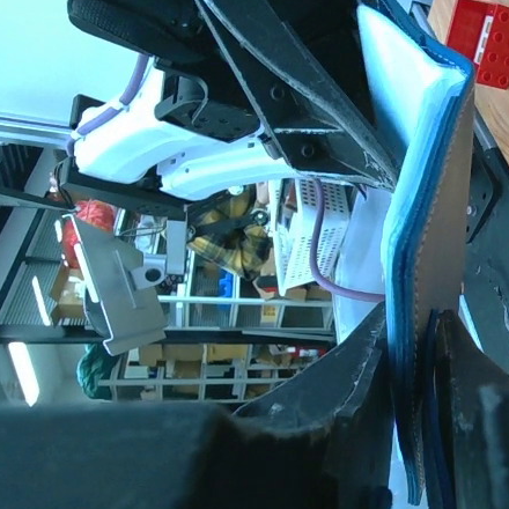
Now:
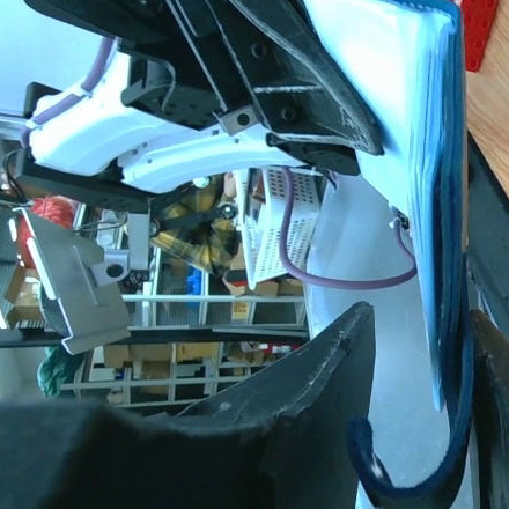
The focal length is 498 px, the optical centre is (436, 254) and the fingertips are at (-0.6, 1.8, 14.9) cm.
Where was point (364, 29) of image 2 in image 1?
[400, 71]
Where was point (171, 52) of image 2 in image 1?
[207, 70]
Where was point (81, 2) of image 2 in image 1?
[126, 25]
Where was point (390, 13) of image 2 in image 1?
[420, 61]
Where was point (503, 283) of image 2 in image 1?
out of view
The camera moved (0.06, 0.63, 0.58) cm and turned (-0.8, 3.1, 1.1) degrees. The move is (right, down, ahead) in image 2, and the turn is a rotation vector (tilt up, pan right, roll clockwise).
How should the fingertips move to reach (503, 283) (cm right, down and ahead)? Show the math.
In image 1: out of view, so can't triangulate
Depth ≈ 38.4 cm
Right of the camera = (x - centre x) * depth / focal length = (503 - 436) * 38.4 / 498 = 5.2 cm
Down from the camera = (y - centre y) * depth / focal length = (283 - 254) * 38.4 / 498 = 2.2 cm
From the fingertips = (right, down, depth) - fingertips = (5.2, 2.2, 38.4) - (-0.6, 1.8, 14.9) = (5.8, 0.4, 23.5) cm
Would closing now pinch that exact spot? no
